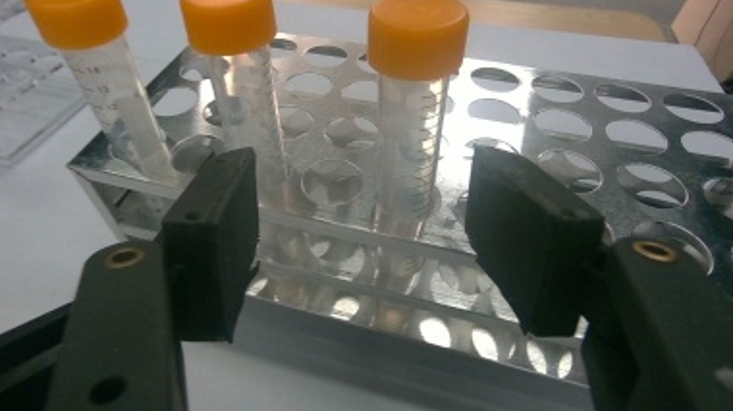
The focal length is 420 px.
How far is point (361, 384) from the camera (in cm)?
15.6
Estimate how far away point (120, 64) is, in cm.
11.4
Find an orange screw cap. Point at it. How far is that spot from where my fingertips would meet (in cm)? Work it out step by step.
Where the fingertips would meet: pixel (366, 215), depth ≈ 11.2 cm
Orange screw cap: pixel (226, 6), depth ≈ 9.0 cm
Forward = object depth - fingertip depth = 9.0 - 11.2 = -2.2 cm
Right of the fingertips ≈ -3.2 cm
Down from the fingertips ≈ -4.6 cm
Straight-line distance = √(forward² + right² + down²) = √((-2.2)² + (-3.2)² + (-4.6)²) = 6.0 cm
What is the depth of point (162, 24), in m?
0.361
